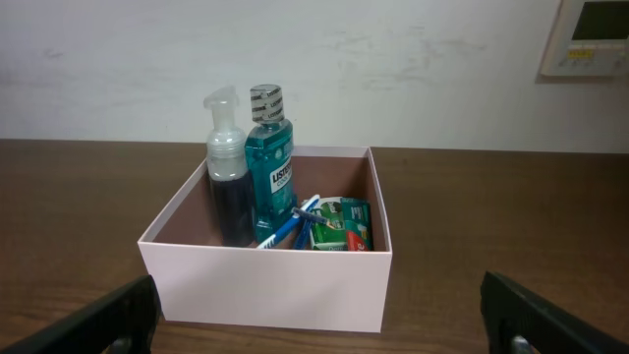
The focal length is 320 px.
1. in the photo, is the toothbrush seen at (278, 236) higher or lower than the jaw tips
The toothbrush seen at (278, 236) is higher in the photo.
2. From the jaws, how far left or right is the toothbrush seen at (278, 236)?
0.038 metres to the left, roughly.
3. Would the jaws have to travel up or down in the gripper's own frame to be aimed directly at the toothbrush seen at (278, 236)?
Go down.
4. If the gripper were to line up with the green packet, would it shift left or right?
right
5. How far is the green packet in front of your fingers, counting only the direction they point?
I'd say 0.241 metres.
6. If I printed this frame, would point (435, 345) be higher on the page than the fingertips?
No.
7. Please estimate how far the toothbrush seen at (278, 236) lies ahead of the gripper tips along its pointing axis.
0.218 metres ahead.
